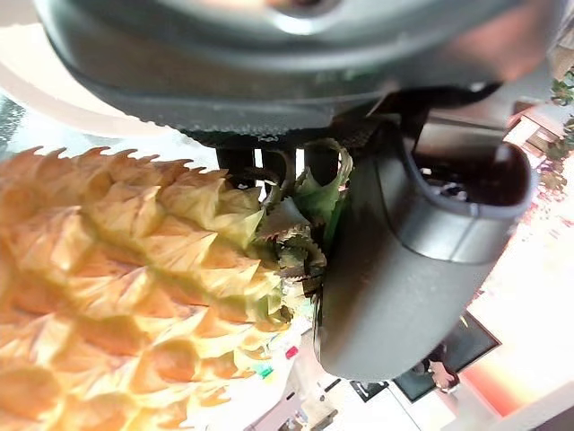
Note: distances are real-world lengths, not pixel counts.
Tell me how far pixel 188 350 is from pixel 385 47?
9.0cm

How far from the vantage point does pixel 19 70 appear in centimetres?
17.3

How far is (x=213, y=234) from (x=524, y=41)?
0.078 meters

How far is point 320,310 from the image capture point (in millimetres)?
87

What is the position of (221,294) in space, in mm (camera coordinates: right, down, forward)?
(-24, 20, 84)

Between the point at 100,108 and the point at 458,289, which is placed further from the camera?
the point at 100,108

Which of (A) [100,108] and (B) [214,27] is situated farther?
(A) [100,108]

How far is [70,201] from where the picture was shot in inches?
3.40

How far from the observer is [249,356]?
92 mm

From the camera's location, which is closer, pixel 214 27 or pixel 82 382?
pixel 214 27

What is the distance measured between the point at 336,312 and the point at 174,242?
0.051 metres

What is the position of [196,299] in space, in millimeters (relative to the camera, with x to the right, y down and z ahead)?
(-31, 21, 81)

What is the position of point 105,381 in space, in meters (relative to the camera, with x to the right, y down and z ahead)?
(-0.052, 0.041, 0.073)

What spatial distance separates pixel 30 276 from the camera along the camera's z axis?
71 mm

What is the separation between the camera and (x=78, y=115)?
8.51 inches

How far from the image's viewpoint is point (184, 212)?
8.5 cm

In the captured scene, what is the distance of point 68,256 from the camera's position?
0.074 meters

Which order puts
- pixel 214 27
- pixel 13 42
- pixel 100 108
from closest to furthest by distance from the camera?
1. pixel 214 27
2. pixel 13 42
3. pixel 100 108

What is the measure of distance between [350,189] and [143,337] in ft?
0.231

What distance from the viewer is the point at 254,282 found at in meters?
0.084

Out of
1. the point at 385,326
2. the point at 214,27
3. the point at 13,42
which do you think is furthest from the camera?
the point at 13,42

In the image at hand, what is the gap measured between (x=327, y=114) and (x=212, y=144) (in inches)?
2.31
